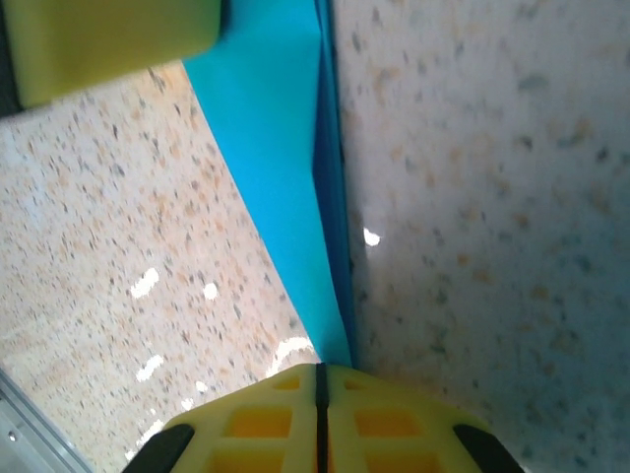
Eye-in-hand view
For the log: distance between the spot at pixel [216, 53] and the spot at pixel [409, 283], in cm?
6.1 centimetres
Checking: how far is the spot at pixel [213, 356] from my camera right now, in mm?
124 millimetres from the camera.
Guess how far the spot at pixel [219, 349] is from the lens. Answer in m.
That's 0.121 metres.
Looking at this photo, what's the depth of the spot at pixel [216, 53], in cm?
Approximately 7.9 centimetres.
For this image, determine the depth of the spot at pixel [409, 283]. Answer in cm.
Its depth is about 7.6 centimetres.
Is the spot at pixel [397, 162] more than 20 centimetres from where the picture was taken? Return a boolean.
False
